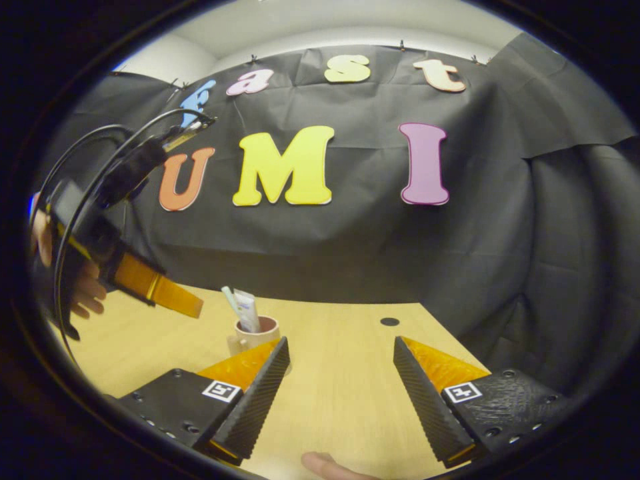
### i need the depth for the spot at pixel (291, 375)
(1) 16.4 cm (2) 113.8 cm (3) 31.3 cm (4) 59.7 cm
3

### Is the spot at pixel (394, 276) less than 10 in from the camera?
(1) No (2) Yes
1

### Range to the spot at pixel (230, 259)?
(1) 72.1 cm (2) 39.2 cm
1

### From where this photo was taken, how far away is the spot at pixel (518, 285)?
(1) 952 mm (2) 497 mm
2

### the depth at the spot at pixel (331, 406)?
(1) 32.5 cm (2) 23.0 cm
2

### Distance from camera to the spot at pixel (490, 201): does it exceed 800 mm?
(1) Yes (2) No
2

